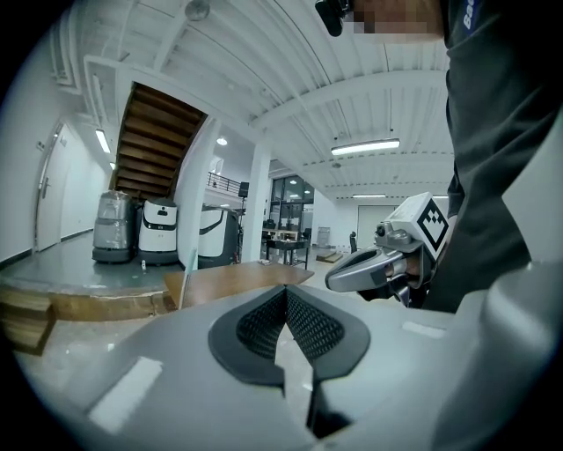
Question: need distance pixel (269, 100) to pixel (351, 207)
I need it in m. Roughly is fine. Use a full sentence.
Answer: The real-world distance between pixel (269, 100) and pixel (351, 207) is approximately 5.1 metres.

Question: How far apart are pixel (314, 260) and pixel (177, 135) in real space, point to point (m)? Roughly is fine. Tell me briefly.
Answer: The 3D distance between pixel (314, 260) and pixel (177, 135) comes to 5.1 metres.

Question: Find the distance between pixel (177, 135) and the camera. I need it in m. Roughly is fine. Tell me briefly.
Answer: From the lens, pixel (177, 135) is about 1.7 metres away.

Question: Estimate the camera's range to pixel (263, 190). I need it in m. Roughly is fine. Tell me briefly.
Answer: The camera depth at pixel (263, 190) is 2.2 metres.

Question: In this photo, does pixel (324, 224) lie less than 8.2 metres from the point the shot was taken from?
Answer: Yes

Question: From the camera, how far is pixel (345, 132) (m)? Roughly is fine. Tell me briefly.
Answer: Pixel (345, 132) appears at a camera distance of 2.0 metres.

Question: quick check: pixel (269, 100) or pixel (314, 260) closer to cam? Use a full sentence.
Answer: In the depth comparison of pixel (269, 100) and pixel (314, 260), the closer one is pixel (269, 100).

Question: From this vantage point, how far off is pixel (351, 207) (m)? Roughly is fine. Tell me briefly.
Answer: In camera coordinates, pixel (351, 207) has a depth of 5.3 metres.

